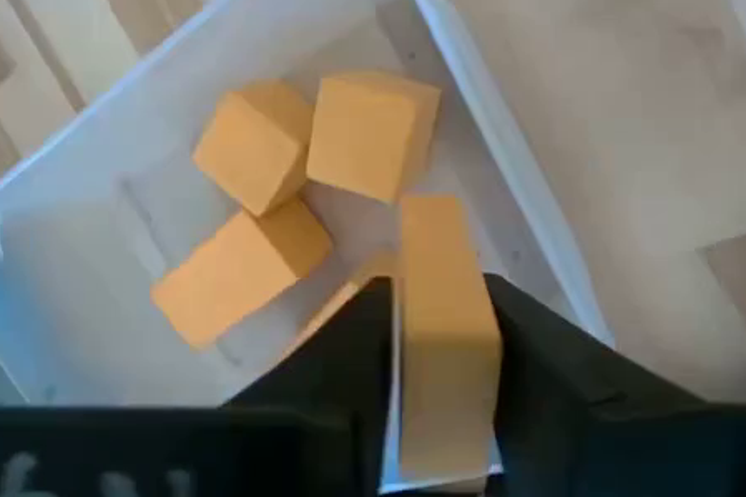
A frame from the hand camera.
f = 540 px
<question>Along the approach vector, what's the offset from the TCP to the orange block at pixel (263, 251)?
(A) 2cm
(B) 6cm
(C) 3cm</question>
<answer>B</answer>
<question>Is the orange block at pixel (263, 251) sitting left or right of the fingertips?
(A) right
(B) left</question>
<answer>B</answer>
